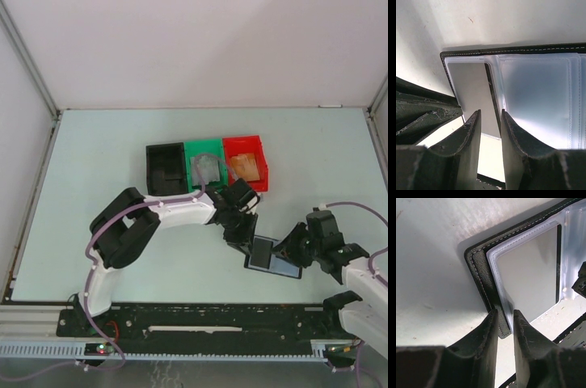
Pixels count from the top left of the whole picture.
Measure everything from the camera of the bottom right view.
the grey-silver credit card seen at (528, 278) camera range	0.146 m.
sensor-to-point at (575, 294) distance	0.193 m.
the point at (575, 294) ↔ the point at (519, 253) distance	0.101 m.
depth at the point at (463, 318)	0.144 m.
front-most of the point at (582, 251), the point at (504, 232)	The point at (504, 232).
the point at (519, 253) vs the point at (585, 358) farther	The point at (519, 253).
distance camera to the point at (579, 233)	0.139 m.
